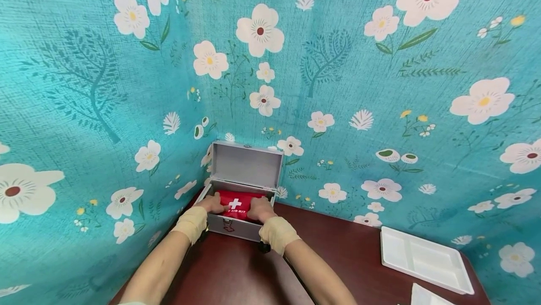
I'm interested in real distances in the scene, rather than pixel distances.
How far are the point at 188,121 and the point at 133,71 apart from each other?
0.22 m

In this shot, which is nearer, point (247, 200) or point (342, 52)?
point (342, 52)

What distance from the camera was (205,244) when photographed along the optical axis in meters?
0.64

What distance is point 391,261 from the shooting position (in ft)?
2.06

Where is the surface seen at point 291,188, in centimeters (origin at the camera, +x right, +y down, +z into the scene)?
(9.6, 15.4, 76.6)

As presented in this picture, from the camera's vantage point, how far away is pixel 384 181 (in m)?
0.62

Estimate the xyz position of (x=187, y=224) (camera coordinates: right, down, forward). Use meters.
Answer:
(-0.185, 0.186, 0.469)

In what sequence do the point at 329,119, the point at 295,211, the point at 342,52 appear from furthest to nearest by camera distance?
1. the point at 295,211
2. the point at 329,119
3. the point at 342,52

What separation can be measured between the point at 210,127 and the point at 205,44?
27.1 cm

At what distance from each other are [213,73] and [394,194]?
67.7cm

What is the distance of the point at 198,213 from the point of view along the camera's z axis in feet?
1.62

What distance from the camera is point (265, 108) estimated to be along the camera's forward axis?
0.59 m

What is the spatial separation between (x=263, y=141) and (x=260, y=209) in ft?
0.84

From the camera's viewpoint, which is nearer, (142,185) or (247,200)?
(142,185)

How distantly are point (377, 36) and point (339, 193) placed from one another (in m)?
0.52

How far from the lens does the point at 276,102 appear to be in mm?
565

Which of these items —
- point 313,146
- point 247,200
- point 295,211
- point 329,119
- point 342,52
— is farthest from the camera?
point 295,211

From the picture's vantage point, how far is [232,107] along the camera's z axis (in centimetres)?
62.7

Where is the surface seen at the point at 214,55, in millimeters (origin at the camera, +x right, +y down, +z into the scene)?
(-133, -276, 514)

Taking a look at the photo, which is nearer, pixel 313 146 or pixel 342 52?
pixel 342 52

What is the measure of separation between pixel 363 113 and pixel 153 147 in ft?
1.64

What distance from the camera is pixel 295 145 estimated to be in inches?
26.05

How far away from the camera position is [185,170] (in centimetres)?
58.9
